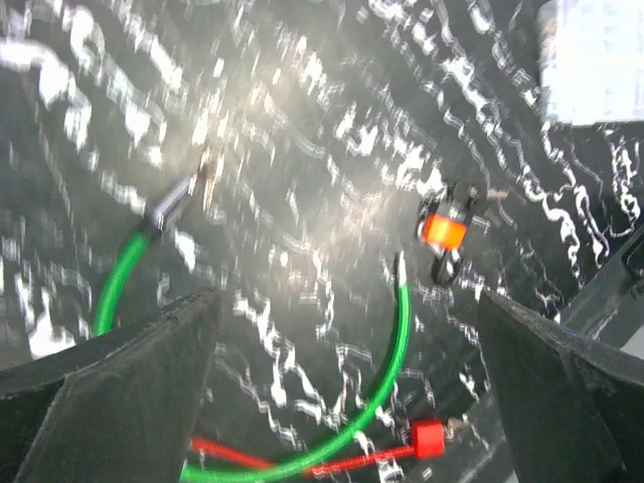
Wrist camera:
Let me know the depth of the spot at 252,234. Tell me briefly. Looks like 15.5 inches.
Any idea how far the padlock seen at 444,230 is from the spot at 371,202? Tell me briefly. 3.2 inches
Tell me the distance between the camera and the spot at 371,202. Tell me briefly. 16.8 inches, roughly.
